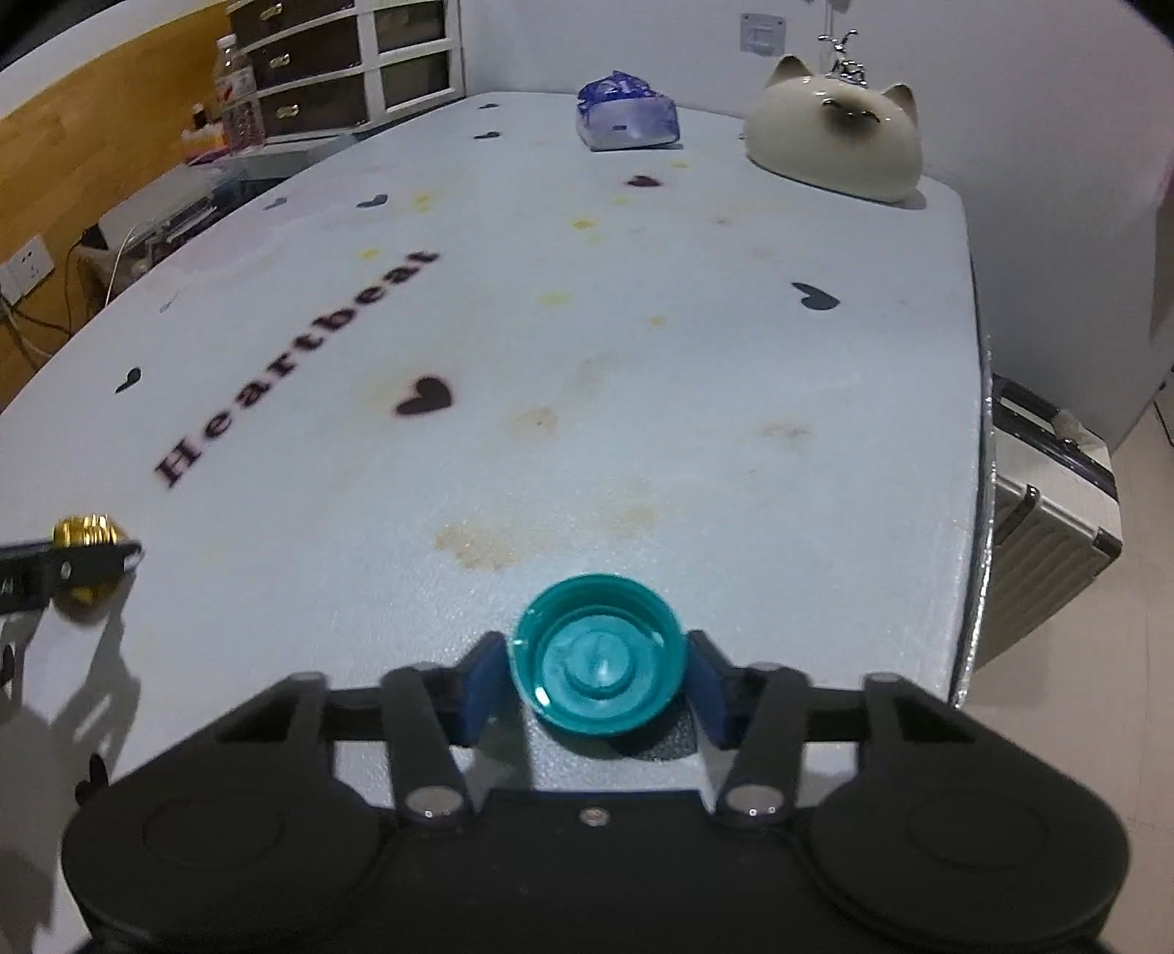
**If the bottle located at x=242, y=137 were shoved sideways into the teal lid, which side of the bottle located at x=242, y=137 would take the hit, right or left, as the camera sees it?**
right

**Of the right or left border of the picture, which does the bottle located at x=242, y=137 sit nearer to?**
left

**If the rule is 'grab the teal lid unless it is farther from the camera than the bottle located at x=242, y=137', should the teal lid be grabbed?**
yes

